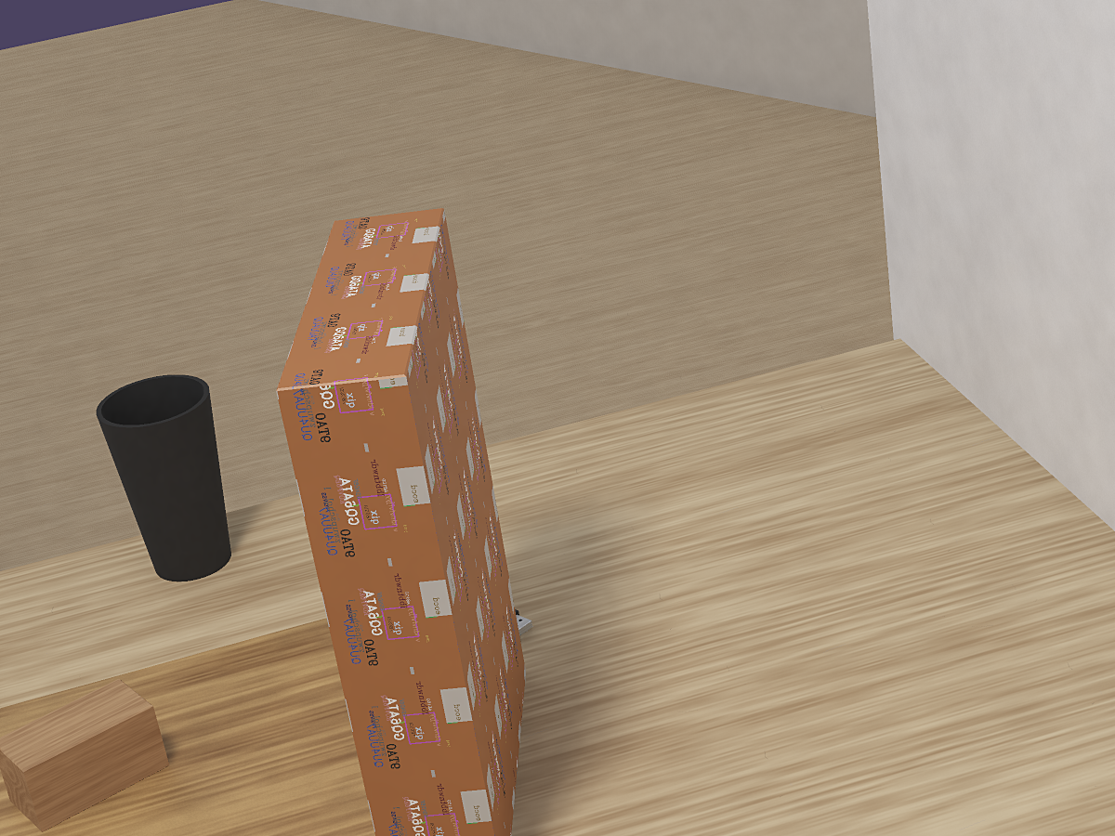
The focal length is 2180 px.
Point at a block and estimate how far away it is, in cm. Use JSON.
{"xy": [81, 754], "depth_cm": 110.2}
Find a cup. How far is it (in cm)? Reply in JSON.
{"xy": [170, 472], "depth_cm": 126.9}
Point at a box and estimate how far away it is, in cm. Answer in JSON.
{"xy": [407, 529], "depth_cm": 91.8}
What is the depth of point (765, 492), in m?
1.307
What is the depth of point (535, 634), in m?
1.202
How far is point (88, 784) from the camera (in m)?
1.109
